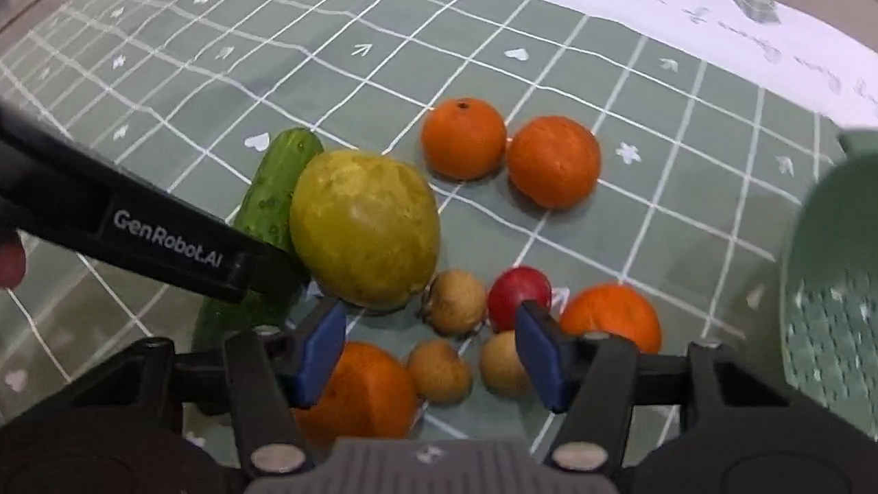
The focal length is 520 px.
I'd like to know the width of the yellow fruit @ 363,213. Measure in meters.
That'd be about 0.059 meters.
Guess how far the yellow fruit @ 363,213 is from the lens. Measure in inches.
Roughly 7.4 inches.
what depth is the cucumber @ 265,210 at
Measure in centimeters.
21.7 centimeters or so.
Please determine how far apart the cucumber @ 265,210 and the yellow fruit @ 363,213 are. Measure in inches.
About 2.2 inches, straight-line.
